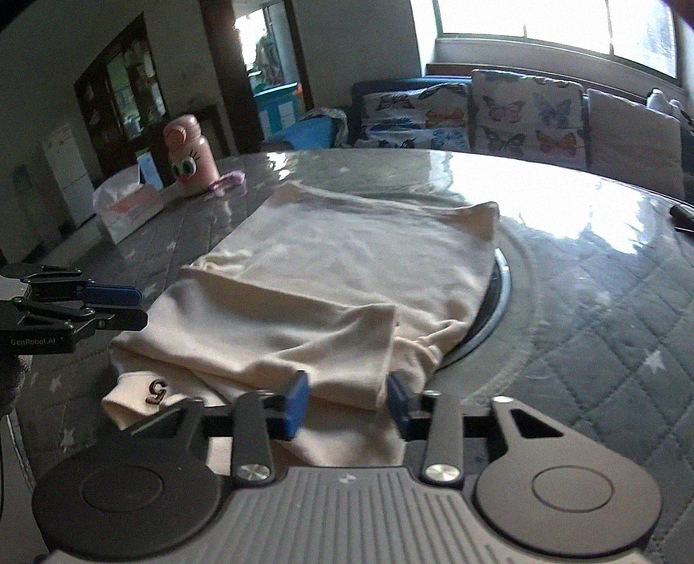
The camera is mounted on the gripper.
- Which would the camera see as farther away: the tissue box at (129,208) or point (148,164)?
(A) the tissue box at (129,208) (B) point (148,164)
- B
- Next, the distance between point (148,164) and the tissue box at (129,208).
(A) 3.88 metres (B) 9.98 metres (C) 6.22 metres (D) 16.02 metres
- A
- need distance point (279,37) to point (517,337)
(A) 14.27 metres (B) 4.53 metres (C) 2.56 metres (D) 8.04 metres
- B
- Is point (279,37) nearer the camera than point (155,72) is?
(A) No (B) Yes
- A
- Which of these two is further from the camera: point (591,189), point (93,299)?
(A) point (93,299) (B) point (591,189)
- B
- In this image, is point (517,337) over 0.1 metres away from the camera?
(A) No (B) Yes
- B
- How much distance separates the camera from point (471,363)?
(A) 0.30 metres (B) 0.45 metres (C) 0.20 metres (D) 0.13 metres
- C
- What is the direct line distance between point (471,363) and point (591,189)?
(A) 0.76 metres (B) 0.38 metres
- B
